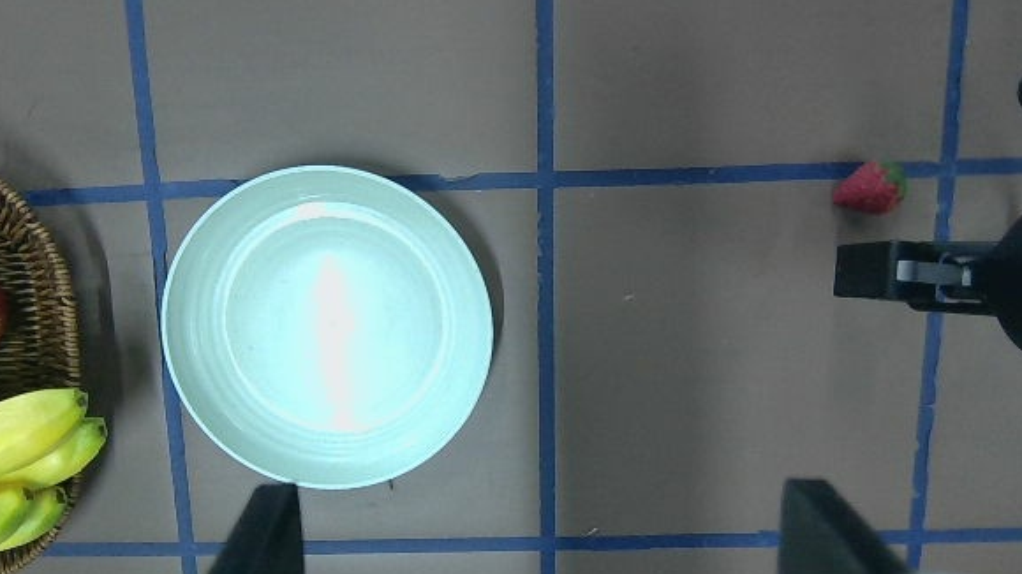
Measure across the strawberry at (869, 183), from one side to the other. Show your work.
Physical size ≈ 2.9 cm
Edge pixels: (867, 211), (872, 160)
Apparent size = √((872 - 867)² + (211 - 160)²) = 51 px
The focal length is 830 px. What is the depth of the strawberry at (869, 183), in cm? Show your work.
Distance = focal length × physical size / apparent size = 830 × 2.9 / 51 = 47.2 cm
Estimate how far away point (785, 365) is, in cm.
50.9
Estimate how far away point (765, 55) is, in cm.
47.5
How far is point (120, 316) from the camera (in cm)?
51.2
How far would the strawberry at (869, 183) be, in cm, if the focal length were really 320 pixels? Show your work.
Distance = focal length × physical size / apparent size = 320 × 2.9 / 51 = 18.2 cm
